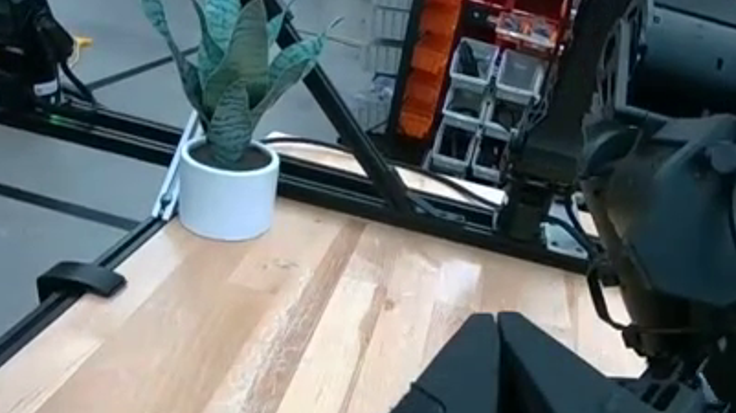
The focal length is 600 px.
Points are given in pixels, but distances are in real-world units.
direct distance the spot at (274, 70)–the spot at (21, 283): 1.543 meters
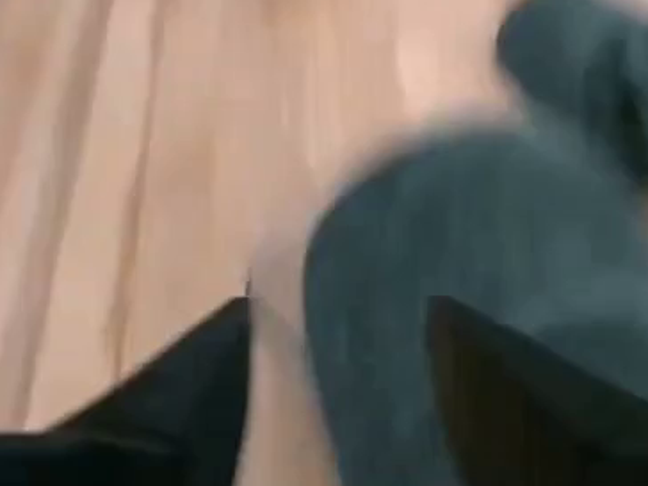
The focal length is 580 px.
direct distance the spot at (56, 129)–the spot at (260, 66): 0.165 meters
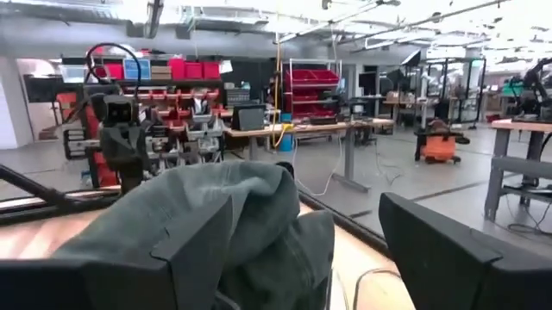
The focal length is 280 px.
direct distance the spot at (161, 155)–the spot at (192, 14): 4.820 meters
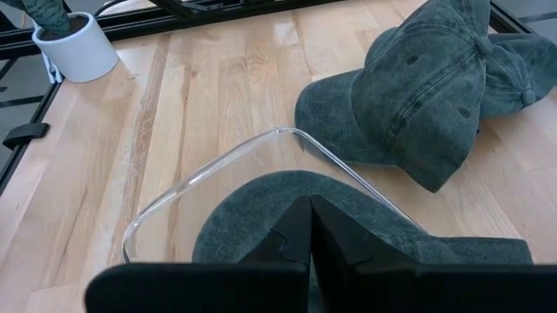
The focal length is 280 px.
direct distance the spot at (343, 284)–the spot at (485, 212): 0.283 meters
